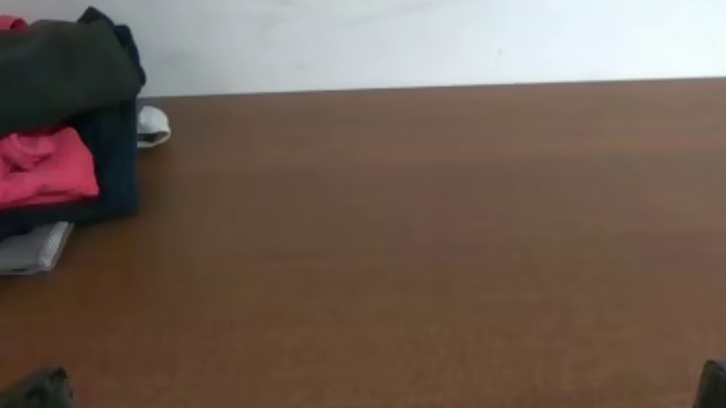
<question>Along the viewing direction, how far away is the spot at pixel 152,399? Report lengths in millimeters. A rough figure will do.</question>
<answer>313 mm from the camera.</answer>
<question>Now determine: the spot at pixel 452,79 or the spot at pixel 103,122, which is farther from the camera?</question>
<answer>Looks like the spot at pixel 452,79.</answer>
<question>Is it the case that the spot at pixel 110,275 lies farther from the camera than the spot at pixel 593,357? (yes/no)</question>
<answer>yes</answer>
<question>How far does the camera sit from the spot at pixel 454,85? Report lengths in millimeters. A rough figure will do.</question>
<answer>Depth: 621 mm.</answer>
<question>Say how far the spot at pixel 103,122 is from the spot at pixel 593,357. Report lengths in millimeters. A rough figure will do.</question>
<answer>approx 358 mm</answer>
